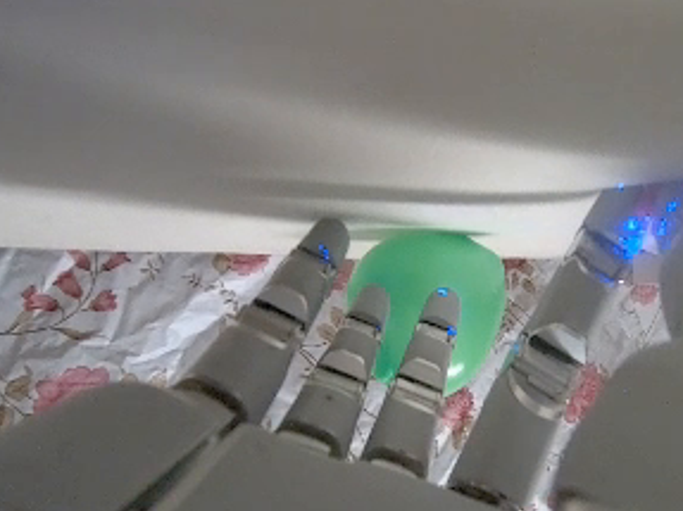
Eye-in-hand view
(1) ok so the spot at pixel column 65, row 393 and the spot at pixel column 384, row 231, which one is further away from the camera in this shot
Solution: The spot at pixel column 65, row 393.
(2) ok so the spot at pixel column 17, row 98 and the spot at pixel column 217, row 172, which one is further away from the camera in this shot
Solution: The spot at pixel column 217, row 172.
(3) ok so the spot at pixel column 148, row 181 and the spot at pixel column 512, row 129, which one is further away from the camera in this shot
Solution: The spot at pixel column 148, row 181.
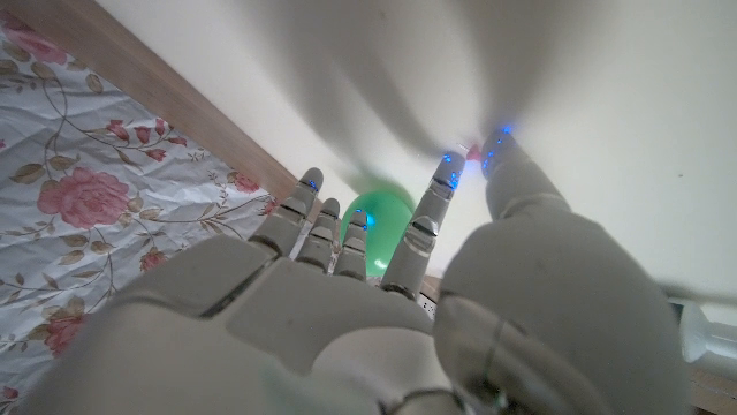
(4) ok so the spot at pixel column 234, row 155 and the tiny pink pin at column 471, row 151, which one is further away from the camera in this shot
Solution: The spot at pixel column 234, row 155.
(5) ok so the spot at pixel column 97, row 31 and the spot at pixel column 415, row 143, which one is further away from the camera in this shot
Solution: The spot at pixel column 97, row 31.
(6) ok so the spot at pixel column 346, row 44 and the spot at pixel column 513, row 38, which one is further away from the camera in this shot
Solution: The spot at pixel column 346, row 44.
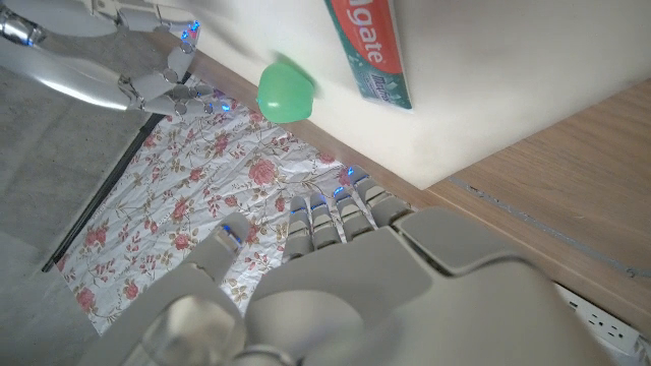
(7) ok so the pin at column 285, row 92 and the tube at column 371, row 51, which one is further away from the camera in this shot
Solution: The pin.
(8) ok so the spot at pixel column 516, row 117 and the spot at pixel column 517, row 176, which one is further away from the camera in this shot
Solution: The spot at pixel column 517, row 176.
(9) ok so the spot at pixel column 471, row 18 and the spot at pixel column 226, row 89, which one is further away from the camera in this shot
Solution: The spot at pixel column 226, row 89.
